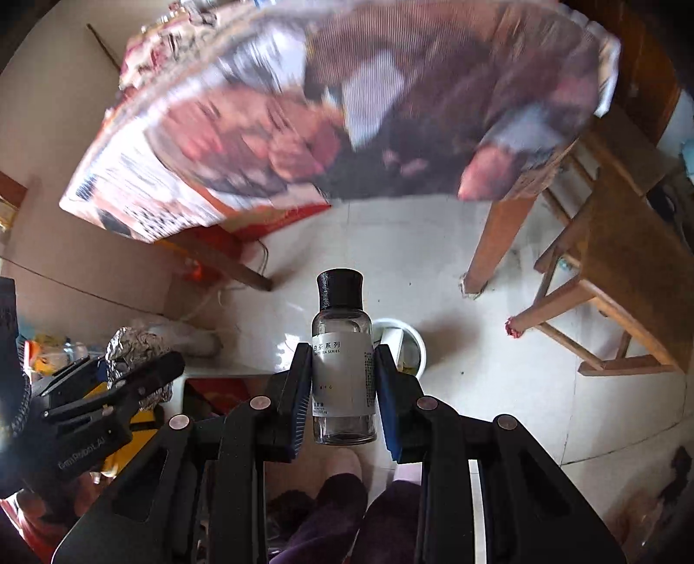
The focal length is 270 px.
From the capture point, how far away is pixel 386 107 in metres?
0.16

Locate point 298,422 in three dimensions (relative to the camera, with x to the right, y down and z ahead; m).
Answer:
(-0.014, 0.046, 0.082)

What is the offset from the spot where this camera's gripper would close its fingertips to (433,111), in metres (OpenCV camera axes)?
(0.067, -0.163, 0.025)

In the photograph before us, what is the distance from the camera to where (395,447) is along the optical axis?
6.9 cm

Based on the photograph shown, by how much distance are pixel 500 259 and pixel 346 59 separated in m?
0.45

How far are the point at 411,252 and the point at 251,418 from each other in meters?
0.79

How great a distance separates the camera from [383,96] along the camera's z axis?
14.9cm

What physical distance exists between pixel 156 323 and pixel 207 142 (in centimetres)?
72.2

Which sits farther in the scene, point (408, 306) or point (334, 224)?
point (334, 224)

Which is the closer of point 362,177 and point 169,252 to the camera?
point 362,177

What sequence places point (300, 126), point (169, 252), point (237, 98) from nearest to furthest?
point (237, 98)
point (300, 126)
point (169, 252)

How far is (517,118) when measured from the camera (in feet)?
0.45

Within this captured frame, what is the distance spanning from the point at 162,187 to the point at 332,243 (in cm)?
66.1

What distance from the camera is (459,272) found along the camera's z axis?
0.74 metres

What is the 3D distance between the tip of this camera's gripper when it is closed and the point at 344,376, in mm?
23

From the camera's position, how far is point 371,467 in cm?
65.2

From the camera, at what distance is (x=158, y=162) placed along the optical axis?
0.22 m

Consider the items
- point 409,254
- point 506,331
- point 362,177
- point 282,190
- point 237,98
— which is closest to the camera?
point 237,98

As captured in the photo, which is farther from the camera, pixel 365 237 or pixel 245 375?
pixel 365 237

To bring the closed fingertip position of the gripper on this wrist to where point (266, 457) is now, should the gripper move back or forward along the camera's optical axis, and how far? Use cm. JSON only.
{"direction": "back", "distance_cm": 6.4}

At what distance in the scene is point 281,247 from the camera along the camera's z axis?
3.147 ft

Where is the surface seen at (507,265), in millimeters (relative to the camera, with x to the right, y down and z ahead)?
(510, -65, 692)

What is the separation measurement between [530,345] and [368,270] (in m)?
0.55

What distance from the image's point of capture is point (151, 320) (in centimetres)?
70.4

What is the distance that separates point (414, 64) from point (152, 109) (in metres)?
0.22

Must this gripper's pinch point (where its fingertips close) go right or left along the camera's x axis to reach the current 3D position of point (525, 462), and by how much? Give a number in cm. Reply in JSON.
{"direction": "right", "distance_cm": 5.2}

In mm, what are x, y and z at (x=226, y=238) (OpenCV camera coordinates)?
(-418, -181, 928)
